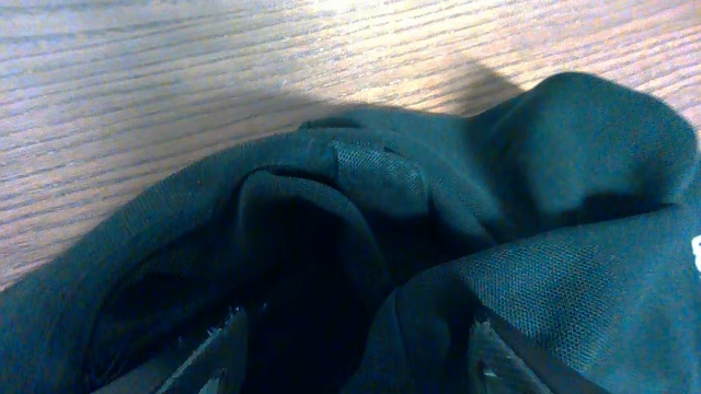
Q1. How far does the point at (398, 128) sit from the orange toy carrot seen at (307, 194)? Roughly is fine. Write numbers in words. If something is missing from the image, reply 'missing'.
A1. missing

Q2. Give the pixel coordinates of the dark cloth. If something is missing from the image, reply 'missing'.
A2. (548, 164)

